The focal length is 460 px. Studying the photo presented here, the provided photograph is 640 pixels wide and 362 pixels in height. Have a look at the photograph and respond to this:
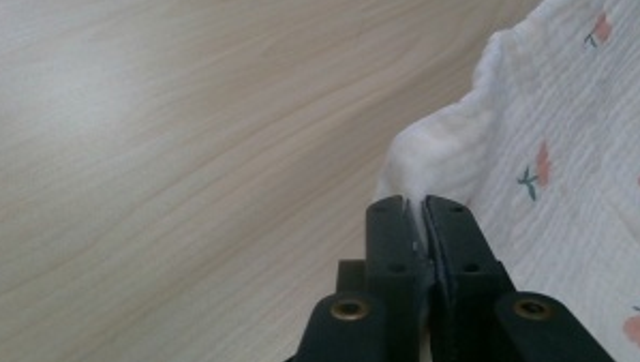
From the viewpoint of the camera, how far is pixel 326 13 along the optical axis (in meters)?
0.342

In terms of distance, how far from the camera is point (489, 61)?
15.1 centimetres

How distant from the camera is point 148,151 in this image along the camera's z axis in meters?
0.230

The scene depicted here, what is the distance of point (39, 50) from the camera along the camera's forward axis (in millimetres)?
272

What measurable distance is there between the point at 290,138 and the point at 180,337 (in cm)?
11.6

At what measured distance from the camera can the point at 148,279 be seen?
0.185 metres

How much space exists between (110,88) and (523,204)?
0.215 meters

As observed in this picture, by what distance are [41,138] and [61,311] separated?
0.307 ft

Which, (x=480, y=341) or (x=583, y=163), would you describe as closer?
(x=480, y=341)

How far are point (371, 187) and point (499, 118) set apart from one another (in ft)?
0.279

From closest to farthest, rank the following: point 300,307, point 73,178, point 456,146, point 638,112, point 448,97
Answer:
point 456,146 < point 300,307 < point 73,178 < point 638,112 < point 448,97

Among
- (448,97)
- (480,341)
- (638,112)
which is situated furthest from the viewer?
(448,97)

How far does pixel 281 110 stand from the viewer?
0.263 m

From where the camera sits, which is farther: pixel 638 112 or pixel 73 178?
pixel 638 112

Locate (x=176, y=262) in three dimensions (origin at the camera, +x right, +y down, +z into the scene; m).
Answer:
(-0.057, 0.033, 0.191)

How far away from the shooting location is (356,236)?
8.24 inches

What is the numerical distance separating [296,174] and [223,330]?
0.282 feet

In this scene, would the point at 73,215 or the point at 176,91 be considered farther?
the point at 176,91

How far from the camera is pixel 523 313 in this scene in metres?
0.066

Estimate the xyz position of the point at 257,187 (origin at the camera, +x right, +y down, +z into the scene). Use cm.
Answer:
(-2.9, 0.3, 22.3)

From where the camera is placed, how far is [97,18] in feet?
0.987

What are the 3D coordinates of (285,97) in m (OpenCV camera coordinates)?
(-0.019, -0.047, 0.271)

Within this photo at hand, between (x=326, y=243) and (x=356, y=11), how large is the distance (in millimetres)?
214
